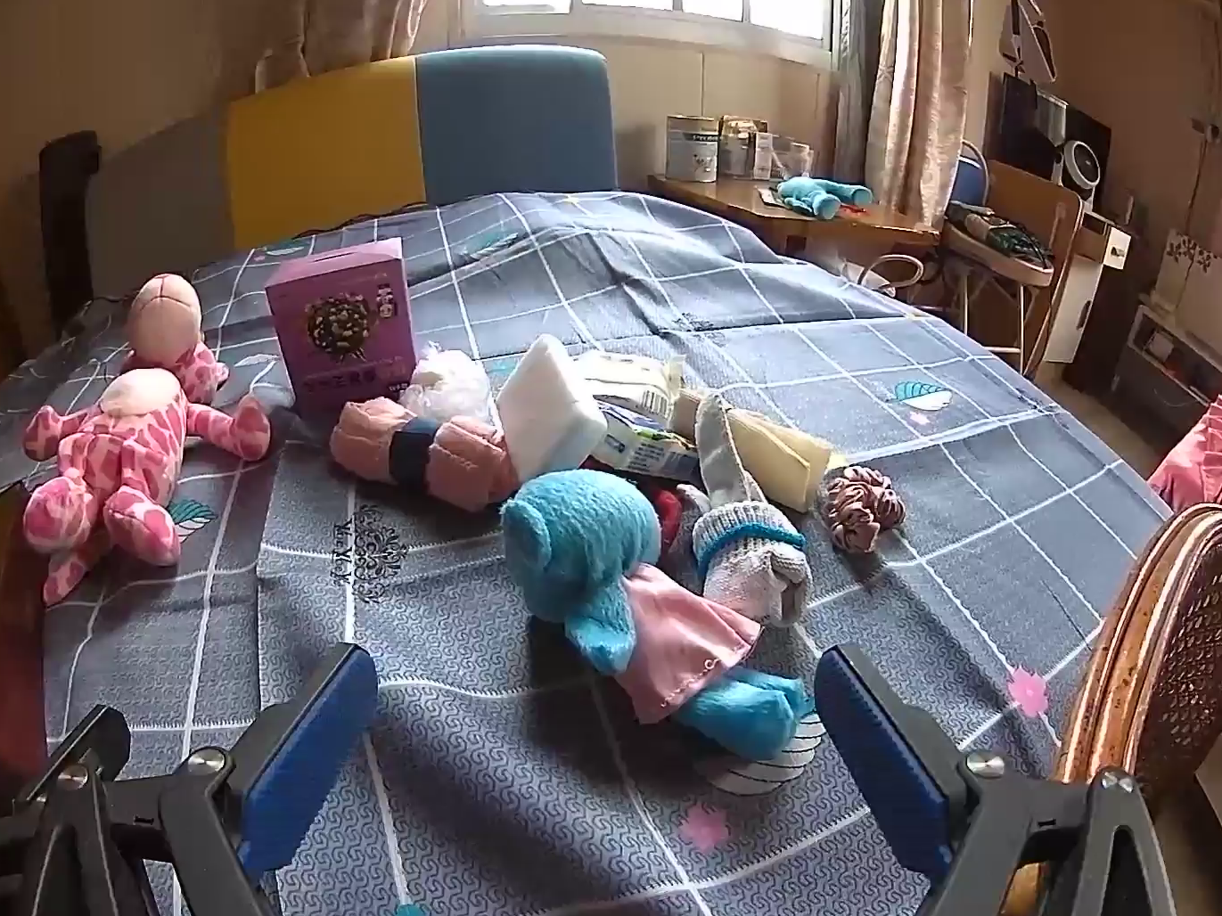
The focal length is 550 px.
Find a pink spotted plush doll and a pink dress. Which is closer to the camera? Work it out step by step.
Pink spotted plush doll: at (139, 412), depth ≈ 26.8 cm
Pink dress: at (693, 641), depth ≈ 19.8 cm
Compare the depths: 19.8 < 26.8
Closer to the camera: pink dress
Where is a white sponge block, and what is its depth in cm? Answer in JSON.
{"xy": [550, 415], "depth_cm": 28.2}
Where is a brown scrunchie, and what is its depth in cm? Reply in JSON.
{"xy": [862, 503], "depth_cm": 27.5}
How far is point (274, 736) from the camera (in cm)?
7.3
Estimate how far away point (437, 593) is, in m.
0.266
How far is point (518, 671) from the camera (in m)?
0.232
